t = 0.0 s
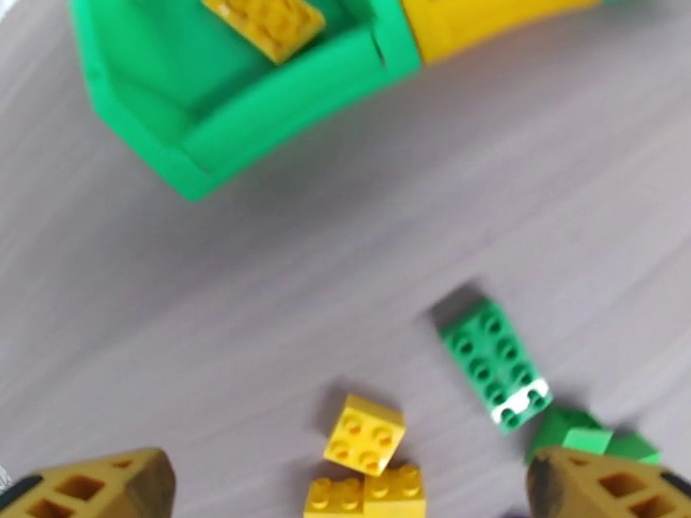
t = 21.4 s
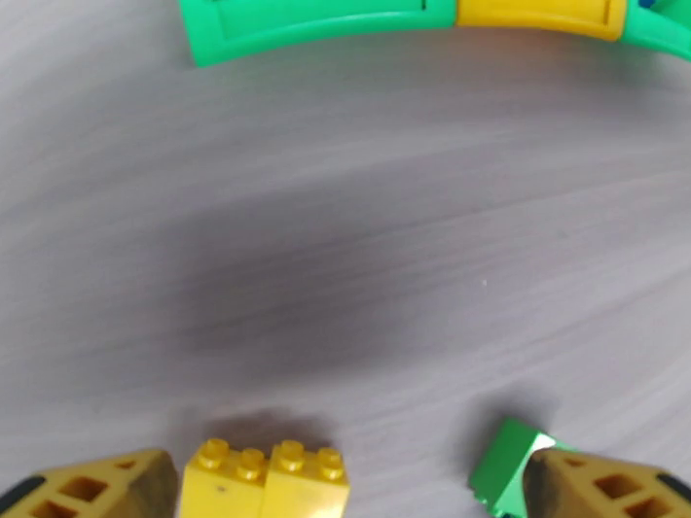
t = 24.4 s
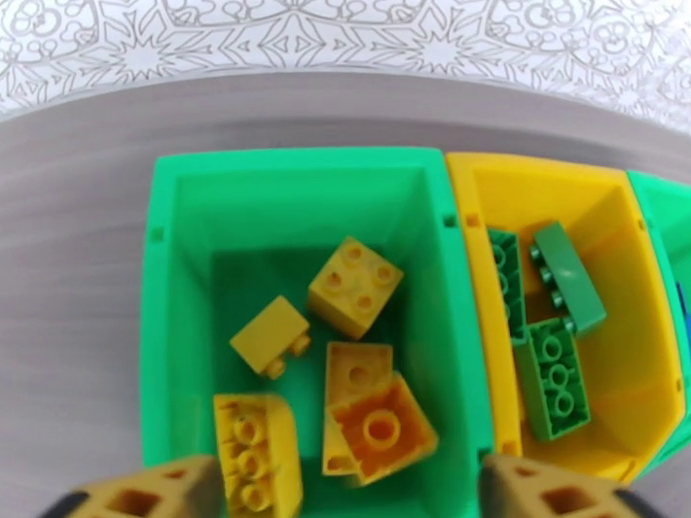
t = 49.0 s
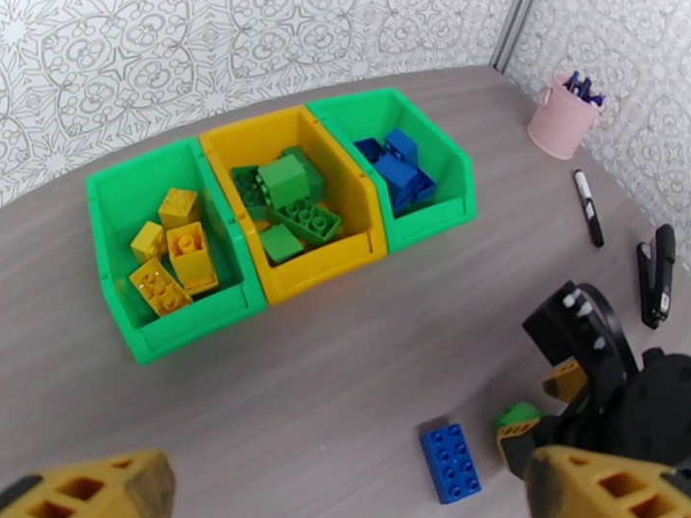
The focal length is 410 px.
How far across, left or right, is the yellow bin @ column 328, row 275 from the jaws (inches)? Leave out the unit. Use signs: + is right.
-0.5

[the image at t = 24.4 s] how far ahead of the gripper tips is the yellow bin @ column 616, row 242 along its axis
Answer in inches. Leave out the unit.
4.6

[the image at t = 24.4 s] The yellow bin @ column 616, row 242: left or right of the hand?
right

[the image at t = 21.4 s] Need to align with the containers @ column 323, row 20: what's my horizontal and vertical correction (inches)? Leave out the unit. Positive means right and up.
-0.4, 4.6

